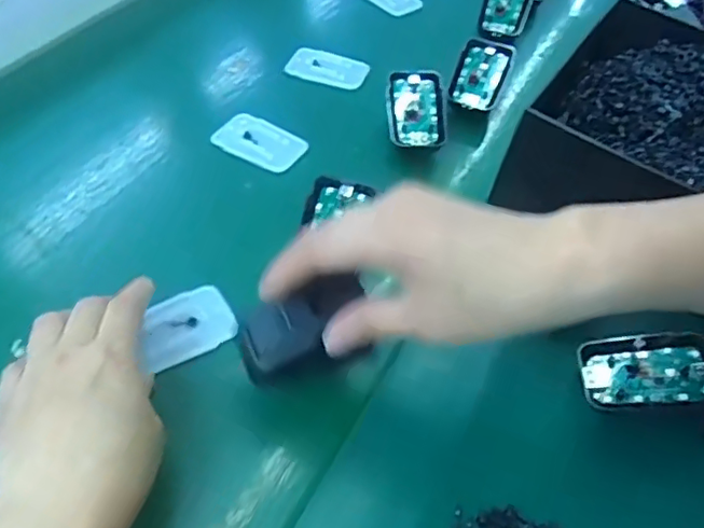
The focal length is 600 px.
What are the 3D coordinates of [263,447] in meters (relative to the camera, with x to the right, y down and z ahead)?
(-0.050, 0.103, 0.338)

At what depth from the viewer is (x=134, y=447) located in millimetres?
253

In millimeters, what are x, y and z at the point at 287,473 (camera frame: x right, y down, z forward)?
(-34, 110, 317)

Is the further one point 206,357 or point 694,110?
point 694,110

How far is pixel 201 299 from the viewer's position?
14.69 inches

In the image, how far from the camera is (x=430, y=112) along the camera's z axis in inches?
18.39

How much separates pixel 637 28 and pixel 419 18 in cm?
24.1

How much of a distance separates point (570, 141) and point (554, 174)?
0.085ft

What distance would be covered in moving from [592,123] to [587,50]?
0.276 ft

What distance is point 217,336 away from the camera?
355 millimetres

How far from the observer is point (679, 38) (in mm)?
443

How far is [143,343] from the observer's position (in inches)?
13.67

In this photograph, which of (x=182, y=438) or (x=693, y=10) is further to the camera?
(x=693, y=10)

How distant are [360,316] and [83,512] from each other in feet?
0.438

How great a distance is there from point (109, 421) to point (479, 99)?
0.374m

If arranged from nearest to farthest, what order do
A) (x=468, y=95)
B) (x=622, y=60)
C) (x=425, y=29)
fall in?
1. (x=622, y=60)
2. (x=468, y=95)
3. (x=425, y=29)

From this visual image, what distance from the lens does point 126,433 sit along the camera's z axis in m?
0.254

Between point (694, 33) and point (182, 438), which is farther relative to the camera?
point (694, 33)

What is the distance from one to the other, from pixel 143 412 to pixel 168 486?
7.3 cm

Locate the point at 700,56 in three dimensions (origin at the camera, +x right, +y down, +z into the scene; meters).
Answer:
(0.244, -0.145, 0.421)

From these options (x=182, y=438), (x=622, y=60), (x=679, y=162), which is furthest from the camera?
(x=622, y=60)

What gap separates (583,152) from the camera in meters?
0.362

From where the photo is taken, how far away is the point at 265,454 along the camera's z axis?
0.336 metres
